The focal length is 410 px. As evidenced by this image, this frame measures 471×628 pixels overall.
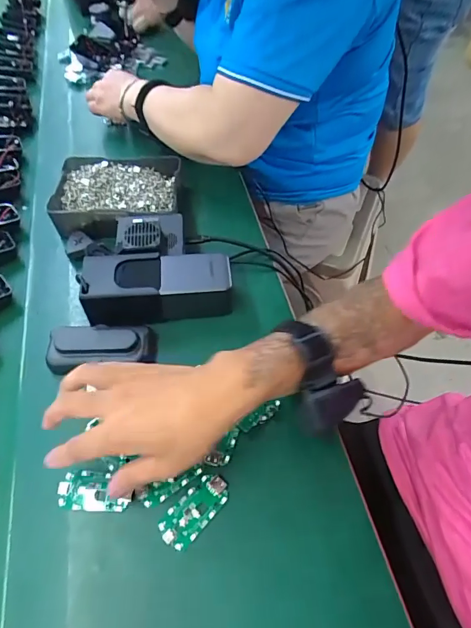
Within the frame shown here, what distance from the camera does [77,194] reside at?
0.538 metres

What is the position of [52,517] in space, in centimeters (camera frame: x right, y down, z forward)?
(-15.4, 17.1, 34.4)

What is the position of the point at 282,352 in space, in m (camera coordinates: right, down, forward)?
(0.038, 0.031, 0.332)

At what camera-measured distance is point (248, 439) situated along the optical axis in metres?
0.380

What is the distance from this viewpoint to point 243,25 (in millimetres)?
462

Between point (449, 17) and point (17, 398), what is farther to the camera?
point (449, 17)

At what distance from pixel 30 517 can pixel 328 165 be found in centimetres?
60.5

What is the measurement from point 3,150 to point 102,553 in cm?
59.3

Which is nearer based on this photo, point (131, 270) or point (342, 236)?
point (131, 270)

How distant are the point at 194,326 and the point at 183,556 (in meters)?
0.221

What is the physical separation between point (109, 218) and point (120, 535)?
0.355m

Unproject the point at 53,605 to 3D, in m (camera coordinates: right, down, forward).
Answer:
(-0.138, 0.222, 0.311)

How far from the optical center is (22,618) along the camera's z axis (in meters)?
0.303

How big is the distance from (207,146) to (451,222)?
31.3 cm

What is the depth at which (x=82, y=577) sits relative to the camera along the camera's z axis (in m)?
0.323

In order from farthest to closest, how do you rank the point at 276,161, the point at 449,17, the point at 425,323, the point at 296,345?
the point at 449,17 > the point at 276,161 > the point at 425,323 > the point at 296,345

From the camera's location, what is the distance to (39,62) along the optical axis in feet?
2.864

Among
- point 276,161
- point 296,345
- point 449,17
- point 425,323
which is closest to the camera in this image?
point 296,345

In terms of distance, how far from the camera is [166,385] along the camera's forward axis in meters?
0.317

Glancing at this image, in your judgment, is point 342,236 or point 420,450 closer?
point 420,450

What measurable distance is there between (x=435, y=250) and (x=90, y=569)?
1.291 feet

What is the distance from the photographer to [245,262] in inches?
19.89

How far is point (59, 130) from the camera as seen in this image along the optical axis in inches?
26.75
